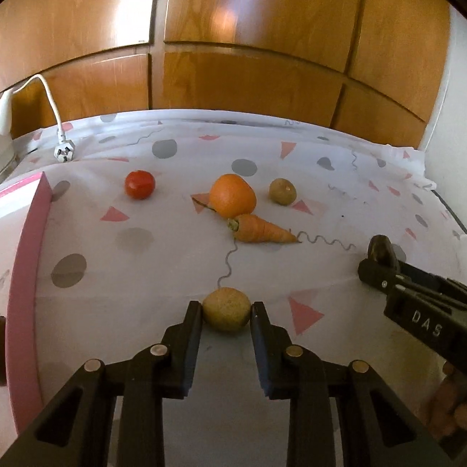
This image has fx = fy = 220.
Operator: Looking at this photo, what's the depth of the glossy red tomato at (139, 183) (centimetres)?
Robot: 18 cm
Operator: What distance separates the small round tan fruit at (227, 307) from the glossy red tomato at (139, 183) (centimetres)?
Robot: 13 cm
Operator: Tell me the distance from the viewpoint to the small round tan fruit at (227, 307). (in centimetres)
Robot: 11 cm
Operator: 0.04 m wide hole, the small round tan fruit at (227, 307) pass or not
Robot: Yes
